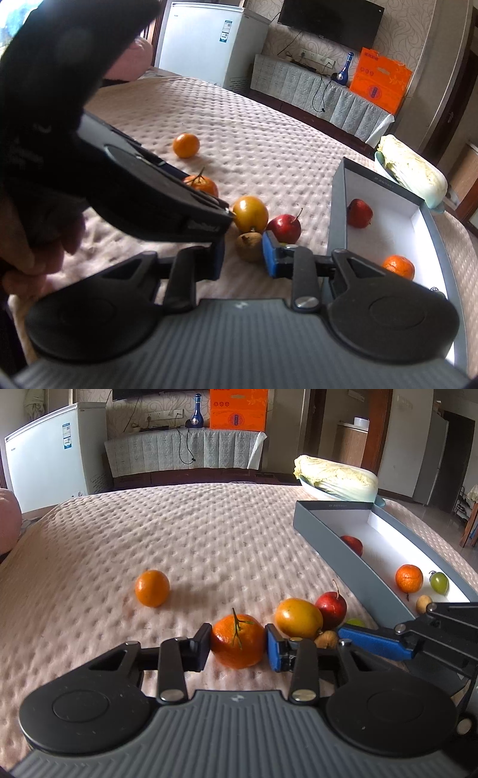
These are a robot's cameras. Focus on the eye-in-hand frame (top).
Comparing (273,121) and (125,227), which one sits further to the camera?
(273,121)

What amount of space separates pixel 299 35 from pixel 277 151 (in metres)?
2.048

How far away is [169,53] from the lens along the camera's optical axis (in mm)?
1818

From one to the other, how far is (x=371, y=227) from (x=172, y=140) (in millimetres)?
299

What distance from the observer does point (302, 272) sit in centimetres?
7.3

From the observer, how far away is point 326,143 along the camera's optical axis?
0.448m

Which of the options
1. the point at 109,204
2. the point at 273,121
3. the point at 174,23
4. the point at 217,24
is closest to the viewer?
the point at 109,204

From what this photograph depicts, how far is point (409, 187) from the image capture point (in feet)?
1.154

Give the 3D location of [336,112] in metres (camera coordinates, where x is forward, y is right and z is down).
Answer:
(1.559, 0.734, -0.557)

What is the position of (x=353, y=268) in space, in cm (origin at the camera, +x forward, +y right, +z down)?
(7.6, 4.4, 3.4)

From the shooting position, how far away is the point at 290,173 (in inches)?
12.33

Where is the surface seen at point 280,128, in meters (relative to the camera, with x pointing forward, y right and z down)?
(0.446, 0.080, -0.115)

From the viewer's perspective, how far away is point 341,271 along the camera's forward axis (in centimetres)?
7.0

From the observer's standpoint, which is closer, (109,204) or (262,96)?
(109,204)

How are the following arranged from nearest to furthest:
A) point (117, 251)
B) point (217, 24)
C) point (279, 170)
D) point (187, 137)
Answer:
point (117, 251) → point (187, 137) → point (279, 170) → point (217, 24)

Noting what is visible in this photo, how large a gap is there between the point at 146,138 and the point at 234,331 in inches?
11.54

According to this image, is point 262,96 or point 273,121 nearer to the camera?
point 273,121

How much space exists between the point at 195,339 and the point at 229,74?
1914mm

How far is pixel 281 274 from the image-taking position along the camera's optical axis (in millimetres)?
96

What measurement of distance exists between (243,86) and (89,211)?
2067 mm

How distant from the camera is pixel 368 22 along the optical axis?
4.335 feet

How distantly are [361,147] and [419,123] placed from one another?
28.74 inches

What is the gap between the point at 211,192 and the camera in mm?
196
